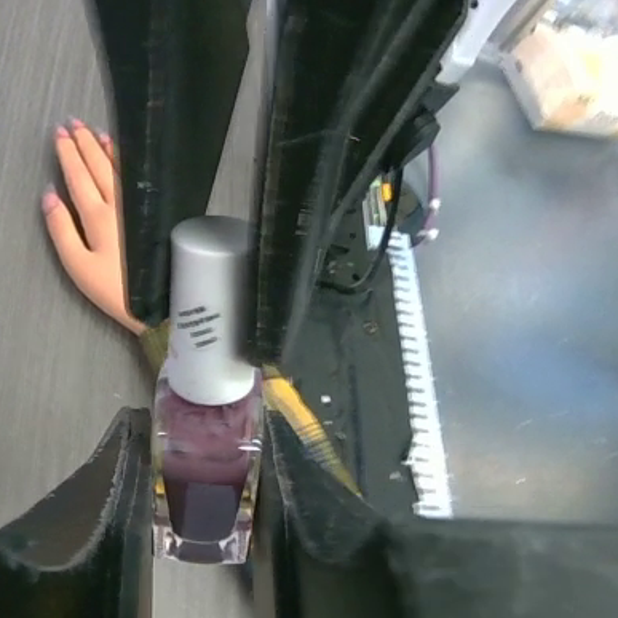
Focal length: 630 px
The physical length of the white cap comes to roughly 3.2 cm.
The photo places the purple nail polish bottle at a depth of 11.0 cm.
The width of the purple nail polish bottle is 1.9 cm.
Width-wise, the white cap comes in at 1.2 cm.
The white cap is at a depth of 10.5 cm.
